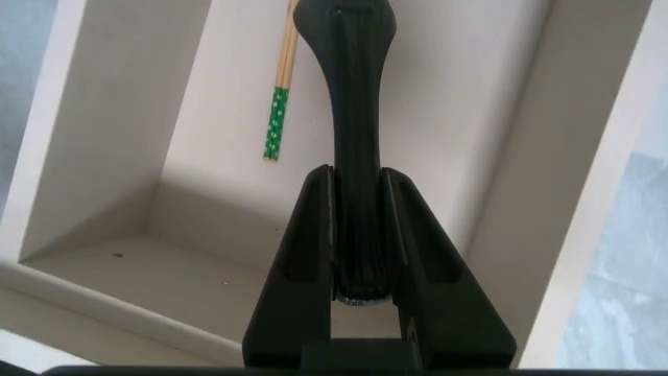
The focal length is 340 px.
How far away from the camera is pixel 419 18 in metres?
0.335

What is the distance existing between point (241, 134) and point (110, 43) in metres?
0.135

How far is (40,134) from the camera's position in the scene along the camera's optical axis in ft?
0.724

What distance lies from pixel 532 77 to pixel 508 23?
0.065m

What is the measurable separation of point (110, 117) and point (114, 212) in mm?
90

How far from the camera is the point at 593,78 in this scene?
0.717ft

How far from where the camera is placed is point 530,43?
0.322 meters

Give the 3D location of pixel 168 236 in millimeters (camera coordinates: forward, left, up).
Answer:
(355, 170, -52)

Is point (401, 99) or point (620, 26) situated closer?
point (620, 26)

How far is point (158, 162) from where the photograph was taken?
346 millimetres

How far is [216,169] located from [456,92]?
25.5 centimetres

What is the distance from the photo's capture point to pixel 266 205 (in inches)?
13.74

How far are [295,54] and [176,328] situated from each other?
0.264 metres

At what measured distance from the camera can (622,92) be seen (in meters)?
0.190

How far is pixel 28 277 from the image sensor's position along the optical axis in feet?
0.747

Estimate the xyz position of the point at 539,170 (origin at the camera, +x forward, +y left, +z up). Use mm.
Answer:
(255, -156, 12)

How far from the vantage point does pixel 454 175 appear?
13.39 inches

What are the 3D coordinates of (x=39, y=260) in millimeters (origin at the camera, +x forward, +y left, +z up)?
(241, 209, -53)

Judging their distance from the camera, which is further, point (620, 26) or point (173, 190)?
point (173, 190)

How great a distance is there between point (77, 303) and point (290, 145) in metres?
0.213

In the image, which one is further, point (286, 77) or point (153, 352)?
point (286, 77)
